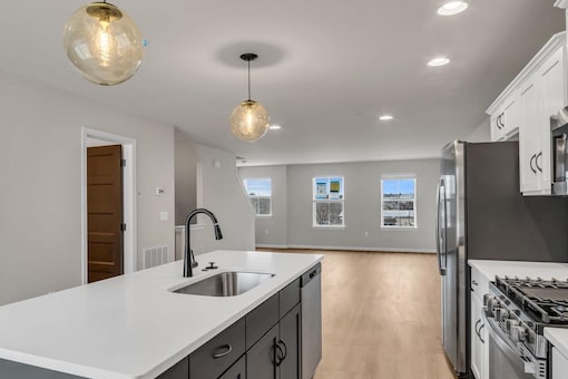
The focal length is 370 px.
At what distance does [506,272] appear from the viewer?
2397 mm

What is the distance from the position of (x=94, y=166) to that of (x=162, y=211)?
3.49 ft

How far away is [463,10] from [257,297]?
2.07 m

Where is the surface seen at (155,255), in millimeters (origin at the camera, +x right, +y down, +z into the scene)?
(-1776, 917, 4942)

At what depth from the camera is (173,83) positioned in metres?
3.53

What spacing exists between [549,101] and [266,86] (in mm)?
2289

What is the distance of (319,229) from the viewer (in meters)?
10.7

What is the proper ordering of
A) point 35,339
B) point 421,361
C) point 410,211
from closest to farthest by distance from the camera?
point 35,339
point 421,361
point 410,211

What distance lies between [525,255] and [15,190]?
13.7ft

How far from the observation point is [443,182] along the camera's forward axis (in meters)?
3.25

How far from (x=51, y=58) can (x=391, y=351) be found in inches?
151

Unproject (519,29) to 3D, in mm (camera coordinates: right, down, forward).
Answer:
(1554, -1053, 2630)

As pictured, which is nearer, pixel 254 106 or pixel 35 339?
pixel 35 339

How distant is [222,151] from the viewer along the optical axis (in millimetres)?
7770

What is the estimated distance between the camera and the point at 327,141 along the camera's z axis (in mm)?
6868

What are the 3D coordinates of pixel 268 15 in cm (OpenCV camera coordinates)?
(-10, -107, 233)

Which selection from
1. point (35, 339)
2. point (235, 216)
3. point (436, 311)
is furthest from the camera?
point (235, 216)

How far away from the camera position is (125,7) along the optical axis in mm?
2166

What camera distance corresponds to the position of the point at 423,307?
4885 millimetres

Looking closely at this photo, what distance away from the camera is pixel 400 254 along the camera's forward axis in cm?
972

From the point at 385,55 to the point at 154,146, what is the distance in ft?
10.9

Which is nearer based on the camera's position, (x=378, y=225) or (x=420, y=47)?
(x=420, y=47)

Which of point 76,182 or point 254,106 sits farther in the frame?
point 76,182
